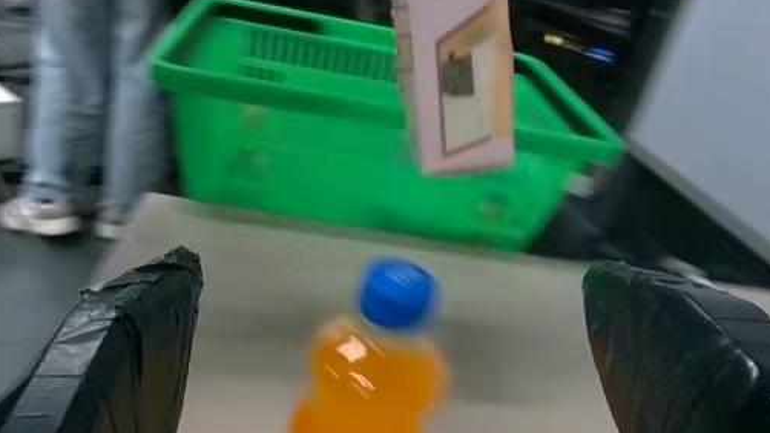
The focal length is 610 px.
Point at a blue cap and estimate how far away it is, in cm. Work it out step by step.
Location: (399, 292)
Endpoints: (359, 294), (436, 294)
Size in the image = 436 - 359 = 77 px
True size ≈ 3.0 cm
Depth = focal length × true size / size in the image = 610 × 3.0 / 77 = 23.8 cm
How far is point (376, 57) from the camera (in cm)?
72.5
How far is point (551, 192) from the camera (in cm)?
53.9
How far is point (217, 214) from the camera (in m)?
0.544
